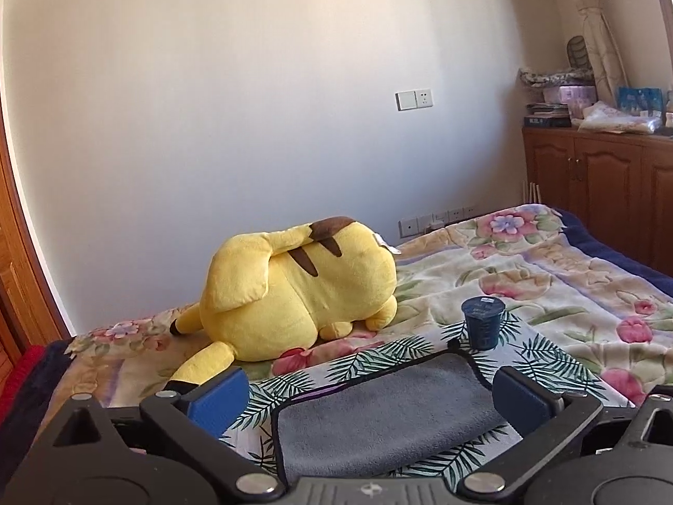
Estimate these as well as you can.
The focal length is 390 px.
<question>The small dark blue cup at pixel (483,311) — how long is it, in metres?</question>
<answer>I'd say 0.08 m.</answer>
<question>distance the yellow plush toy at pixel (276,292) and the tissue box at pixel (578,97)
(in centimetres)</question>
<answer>Somewhere around 161 cm.</answer>
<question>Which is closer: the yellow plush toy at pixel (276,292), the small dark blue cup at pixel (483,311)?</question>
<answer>Going with the small dark blue cup.</answer>
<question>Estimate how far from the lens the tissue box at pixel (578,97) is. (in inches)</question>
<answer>About 57 in from the camera.</answer>
